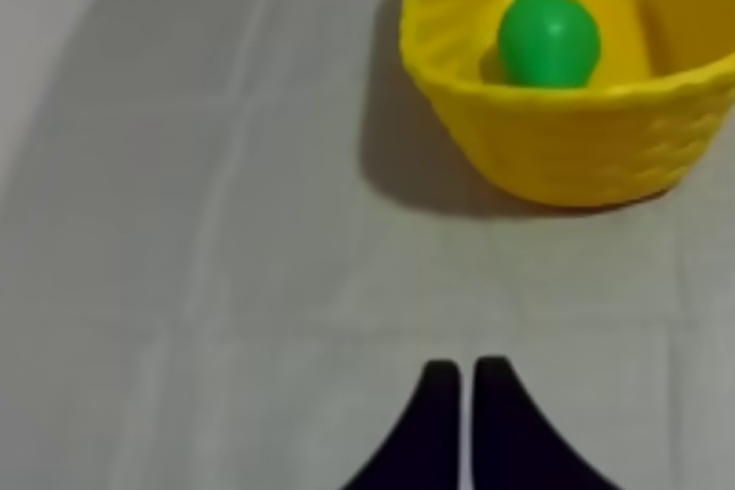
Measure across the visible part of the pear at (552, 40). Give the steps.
True size ≈ 6.4 cm
Edges: (498, 40), (600, 40)
Size in pixels = 600 − 498 = 102 px
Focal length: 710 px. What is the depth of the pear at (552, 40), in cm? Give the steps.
Depth = focal length × true size / size in pixels = 710 × 6.4 / 102 = 44.5 cm
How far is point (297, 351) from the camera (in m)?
0.39
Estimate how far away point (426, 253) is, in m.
0.41
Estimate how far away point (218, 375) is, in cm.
38.2
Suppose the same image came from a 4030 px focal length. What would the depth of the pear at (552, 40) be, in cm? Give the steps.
Depth = focal length × true size / size in pixels = 4030 × 6.4 / 102 = 252.9 cm
